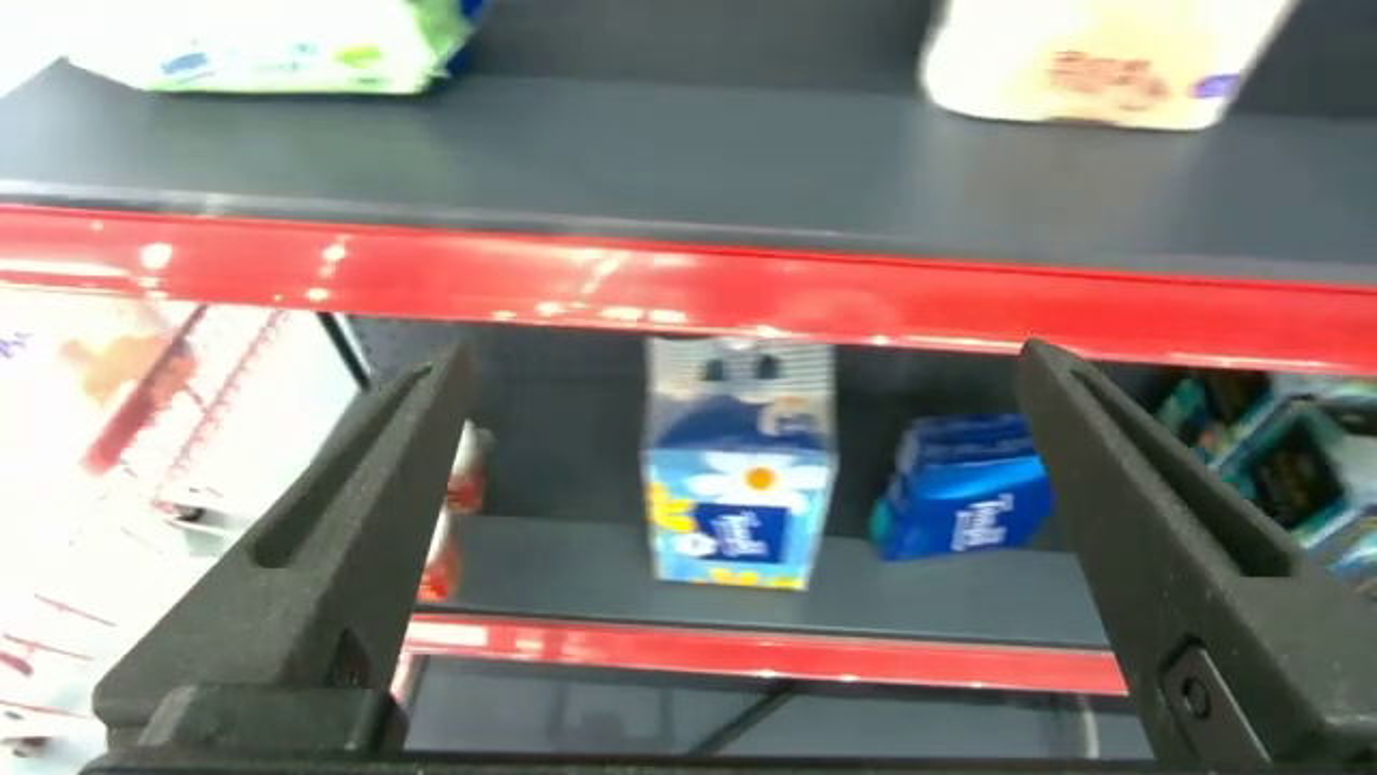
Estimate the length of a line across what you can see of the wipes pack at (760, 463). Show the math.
Physical size ≈ 14.0 cm
Edge pixels: (643, 458), (836, 467)
Size in pixels = √((836 - 643)² + (467 - 458)²) = 193 px
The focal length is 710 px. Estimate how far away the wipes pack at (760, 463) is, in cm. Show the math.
Depth = focal length × physical size / size in pixels = 710 × 14.0 / 193 = 51.5 cm
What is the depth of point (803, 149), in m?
0.36
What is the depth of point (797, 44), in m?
0.45
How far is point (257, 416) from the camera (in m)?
1.35
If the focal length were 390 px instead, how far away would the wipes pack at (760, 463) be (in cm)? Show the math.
Depth = focal length × physical size / size in pixels = 390 × 14.0 / 193 = 28.3 cm
